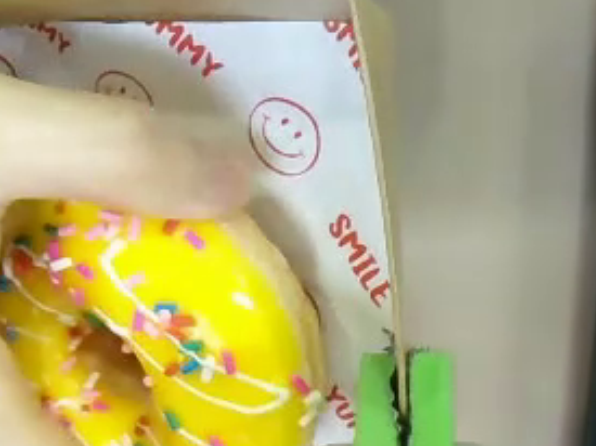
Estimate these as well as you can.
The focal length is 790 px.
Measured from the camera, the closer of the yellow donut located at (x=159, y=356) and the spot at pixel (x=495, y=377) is the yellow donut located at (x=159, y=356).
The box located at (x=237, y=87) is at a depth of 15 centimetres.
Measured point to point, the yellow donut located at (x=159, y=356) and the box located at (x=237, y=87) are 6 centimetres apart.
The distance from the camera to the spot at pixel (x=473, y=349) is 41 centimetres.
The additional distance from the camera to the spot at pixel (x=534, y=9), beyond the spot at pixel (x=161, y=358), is 18 centimetres.
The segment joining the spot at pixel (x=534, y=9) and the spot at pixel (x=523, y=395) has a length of 21 centimetres.
